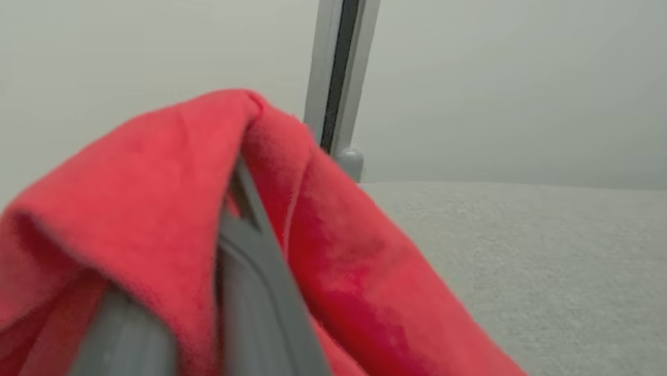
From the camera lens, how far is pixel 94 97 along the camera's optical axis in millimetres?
617

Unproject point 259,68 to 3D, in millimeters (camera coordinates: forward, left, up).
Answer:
(657, 96, 157)

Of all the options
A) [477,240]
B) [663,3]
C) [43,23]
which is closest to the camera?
[477,240]

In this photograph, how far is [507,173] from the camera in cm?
84.4

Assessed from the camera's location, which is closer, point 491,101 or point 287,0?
point 287,0

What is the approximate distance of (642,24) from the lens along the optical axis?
746 mm

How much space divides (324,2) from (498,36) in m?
0.237

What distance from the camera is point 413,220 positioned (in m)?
0.427

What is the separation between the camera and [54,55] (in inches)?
22.52

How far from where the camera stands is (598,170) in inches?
34.43

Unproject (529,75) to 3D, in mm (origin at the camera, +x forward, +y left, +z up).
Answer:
(754, -261, 155)

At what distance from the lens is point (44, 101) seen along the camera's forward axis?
602mm

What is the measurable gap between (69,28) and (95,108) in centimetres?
11.4

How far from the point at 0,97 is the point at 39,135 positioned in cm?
7.4

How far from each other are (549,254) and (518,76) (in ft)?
1.350

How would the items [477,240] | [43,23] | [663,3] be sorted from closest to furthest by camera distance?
[477,240] → [43,23] → [663,3]

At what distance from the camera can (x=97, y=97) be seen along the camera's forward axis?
618mm

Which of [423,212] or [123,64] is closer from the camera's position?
[423,212]

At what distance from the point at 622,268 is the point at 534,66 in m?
0.415

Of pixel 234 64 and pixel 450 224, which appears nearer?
pixel 450 224

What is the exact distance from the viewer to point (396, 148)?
77.8 cm

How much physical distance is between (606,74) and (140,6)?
0.640 meters

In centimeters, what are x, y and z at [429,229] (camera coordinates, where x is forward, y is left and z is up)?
(41.8, -6.9, -3.0)
